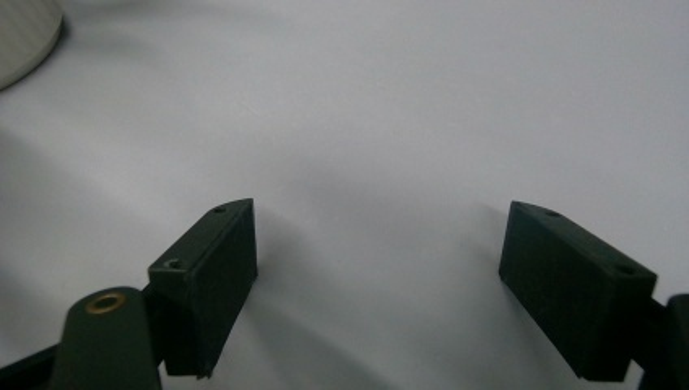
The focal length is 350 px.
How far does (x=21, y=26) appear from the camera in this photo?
132 millimetres

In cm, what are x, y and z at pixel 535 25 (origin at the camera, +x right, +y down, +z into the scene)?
(8.8, -7.8, 16.1)

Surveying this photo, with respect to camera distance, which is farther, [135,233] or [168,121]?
[168,121]

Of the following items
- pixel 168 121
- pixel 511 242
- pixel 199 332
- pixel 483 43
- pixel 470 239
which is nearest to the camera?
pixel 199 332

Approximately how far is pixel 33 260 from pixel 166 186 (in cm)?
4.2

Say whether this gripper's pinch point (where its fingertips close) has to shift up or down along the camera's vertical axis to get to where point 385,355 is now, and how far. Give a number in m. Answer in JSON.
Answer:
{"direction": "down", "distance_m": 0.035}

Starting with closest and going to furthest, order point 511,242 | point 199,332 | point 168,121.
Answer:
point 199,332 → point 511,242 → point 168,121

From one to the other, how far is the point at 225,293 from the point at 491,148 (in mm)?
101

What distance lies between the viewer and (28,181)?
11.8 centimetres

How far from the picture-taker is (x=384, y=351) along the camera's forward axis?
0.302 feet

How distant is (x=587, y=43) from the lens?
6.11 inches

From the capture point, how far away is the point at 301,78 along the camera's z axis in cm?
14.3

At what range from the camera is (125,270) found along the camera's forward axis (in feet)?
0.338

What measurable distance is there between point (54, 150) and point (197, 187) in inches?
2.23

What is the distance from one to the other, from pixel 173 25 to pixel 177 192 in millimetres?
91

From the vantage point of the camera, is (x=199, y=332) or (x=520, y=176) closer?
(x=199, y=332)

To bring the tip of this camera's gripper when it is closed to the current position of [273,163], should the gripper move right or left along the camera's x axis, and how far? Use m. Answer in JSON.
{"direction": "left", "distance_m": 0.033}

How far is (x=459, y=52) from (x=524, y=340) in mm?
116

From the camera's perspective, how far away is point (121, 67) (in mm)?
146

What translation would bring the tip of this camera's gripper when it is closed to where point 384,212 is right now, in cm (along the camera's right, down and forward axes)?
(0.4, -0.1, 0.1)

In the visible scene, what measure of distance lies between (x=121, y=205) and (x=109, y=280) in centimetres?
2.5

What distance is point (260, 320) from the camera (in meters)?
0.096

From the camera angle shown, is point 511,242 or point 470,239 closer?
point 511,242

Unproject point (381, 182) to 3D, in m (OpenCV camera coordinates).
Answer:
(0.012, -0.004, 0.118)

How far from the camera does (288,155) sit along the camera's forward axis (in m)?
0.124

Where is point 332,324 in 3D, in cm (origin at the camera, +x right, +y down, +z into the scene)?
(-0.3, 3.5, 9.6)

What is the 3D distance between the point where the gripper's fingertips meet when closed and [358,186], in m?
0.012
